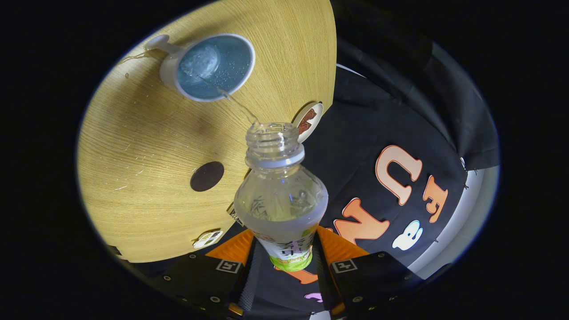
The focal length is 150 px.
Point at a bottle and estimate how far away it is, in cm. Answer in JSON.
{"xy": [281, 200], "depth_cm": 8.1}
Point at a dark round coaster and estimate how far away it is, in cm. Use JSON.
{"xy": [207, 176], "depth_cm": 34.8}
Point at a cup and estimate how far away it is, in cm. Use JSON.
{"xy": [208, 67], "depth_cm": 13.0}
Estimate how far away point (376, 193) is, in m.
0.608
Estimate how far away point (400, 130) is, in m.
0.659
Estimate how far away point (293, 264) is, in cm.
13.1
